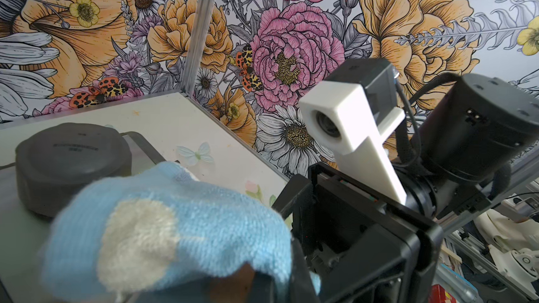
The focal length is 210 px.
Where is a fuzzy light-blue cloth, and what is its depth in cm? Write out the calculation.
Position in the image: (154, 231)
Edges: (47, 244), (290, 244)
Apparent span = 290 - 47 = 243 px
Physical span ≈ 8.7 cm
Depth = focal length · physical span / apparent span = 210 · 8.7 / 243 = 7.5 cm
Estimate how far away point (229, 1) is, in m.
0.727
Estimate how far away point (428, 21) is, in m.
0.509
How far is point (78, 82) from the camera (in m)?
0.577
